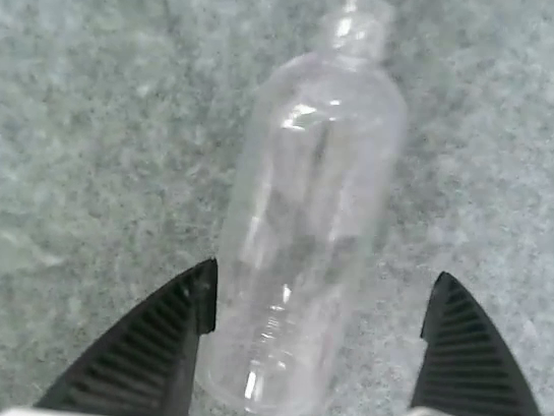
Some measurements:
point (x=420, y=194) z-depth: 16.0cm
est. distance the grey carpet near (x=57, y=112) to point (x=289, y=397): 12.0cm
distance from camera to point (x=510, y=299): 17.6cm
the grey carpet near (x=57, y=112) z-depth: 13.0cm
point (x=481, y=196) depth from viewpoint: 16.5cm
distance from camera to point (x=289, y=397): 16.3cm
